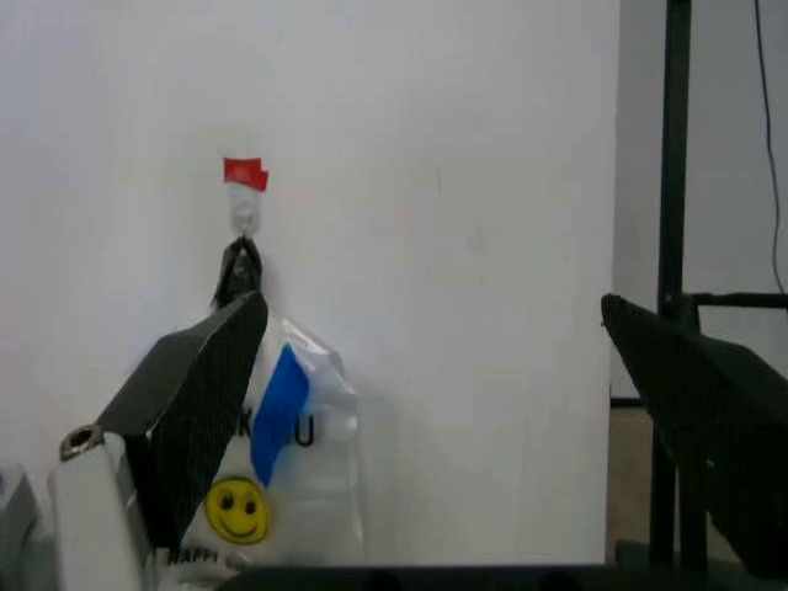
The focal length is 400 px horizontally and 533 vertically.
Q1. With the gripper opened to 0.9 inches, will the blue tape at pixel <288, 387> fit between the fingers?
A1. No.

